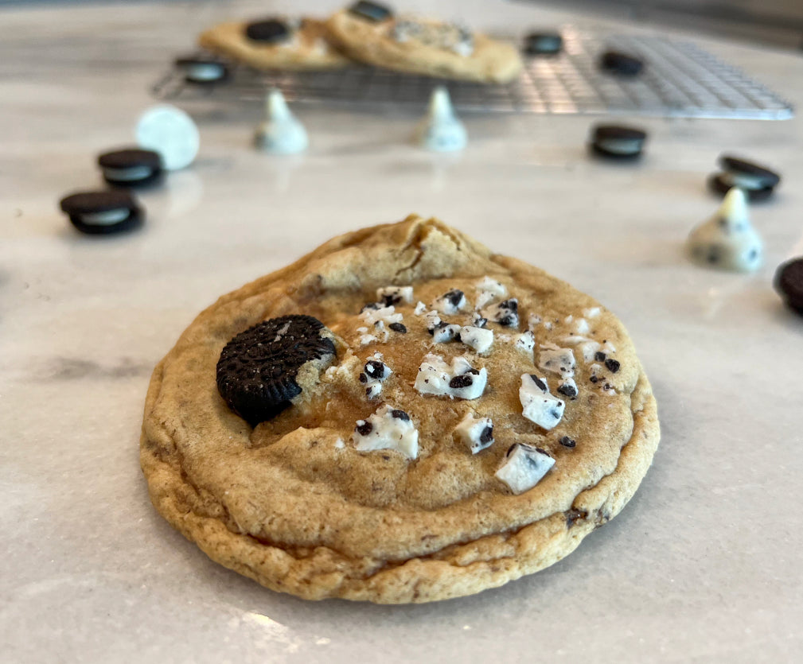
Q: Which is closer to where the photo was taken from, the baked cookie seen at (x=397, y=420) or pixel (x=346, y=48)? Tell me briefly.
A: I'd say the baked cookie seen at (x=397, y=420).
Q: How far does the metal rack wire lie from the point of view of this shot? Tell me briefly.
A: Looks like 501mm.
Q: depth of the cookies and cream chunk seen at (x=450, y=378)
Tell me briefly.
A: The camera is 242mm from the cookies and cream chunk seen at (x=450, y=378).
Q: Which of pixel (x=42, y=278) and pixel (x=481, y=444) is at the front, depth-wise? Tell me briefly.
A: Pixel (x=481, y=444).
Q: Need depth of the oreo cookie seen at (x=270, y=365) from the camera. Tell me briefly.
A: The camera is 246mm from the oreo cookie seen at (x=270, y=365).
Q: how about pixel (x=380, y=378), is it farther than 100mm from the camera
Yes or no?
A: Yes
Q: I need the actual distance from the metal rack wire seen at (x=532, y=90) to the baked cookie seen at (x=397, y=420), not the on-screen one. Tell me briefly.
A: That's roughly 303mm.
